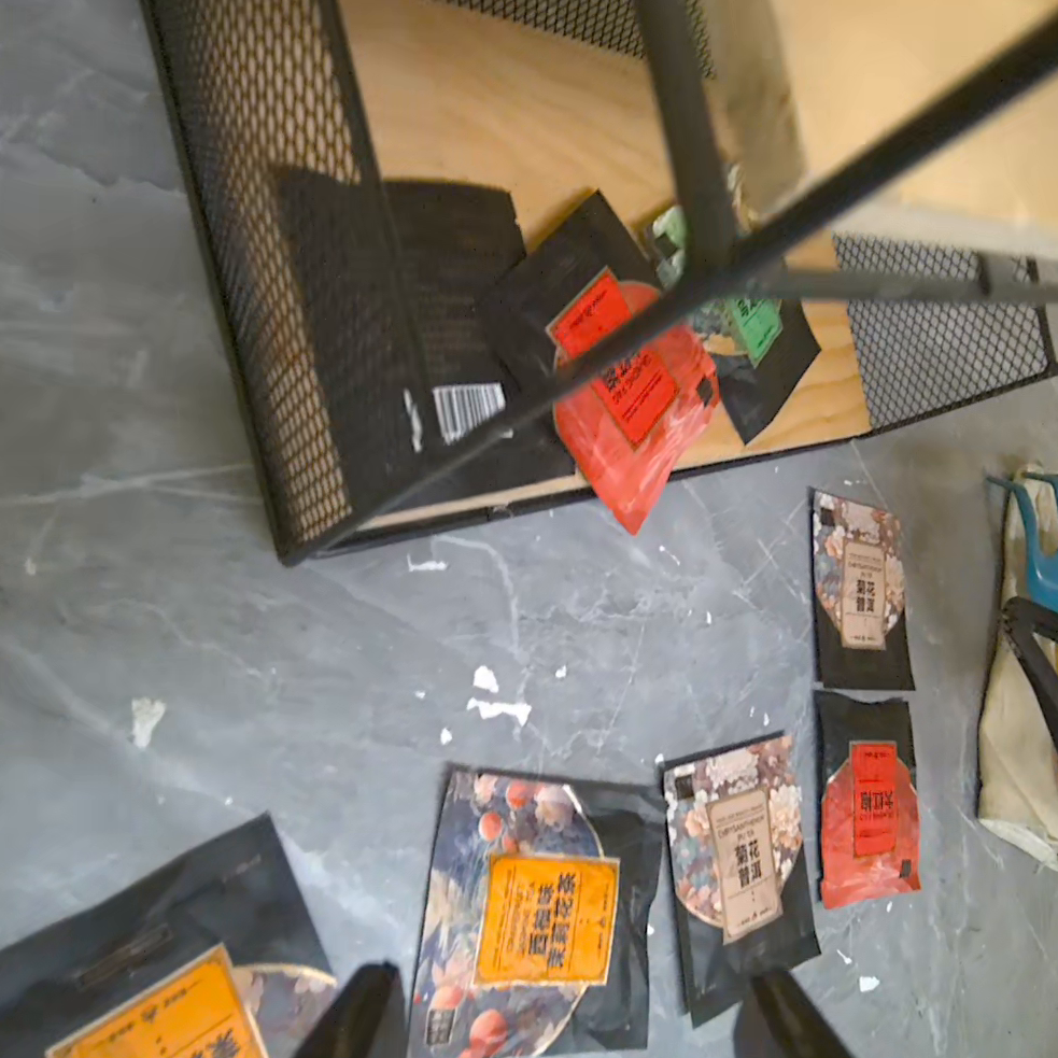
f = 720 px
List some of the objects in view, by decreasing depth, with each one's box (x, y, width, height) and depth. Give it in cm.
1. tea packet: [812, 491, 102, 200], 36.1 cm
2. tea packet: [816, 691, 105, 217], 34.2 cm
3. green packet: [646, 207, 174, 235], 30.5 cm
4. tea packet: [663, 734, 157, 291], 28.7 cm

